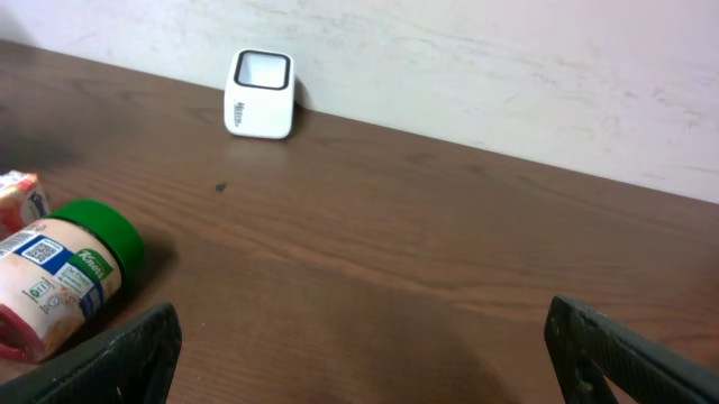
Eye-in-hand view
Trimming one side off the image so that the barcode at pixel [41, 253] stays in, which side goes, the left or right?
Right.

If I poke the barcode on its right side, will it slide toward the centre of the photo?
No.

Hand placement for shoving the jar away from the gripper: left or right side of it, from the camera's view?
Right.

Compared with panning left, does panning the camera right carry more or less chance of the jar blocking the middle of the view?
Less.

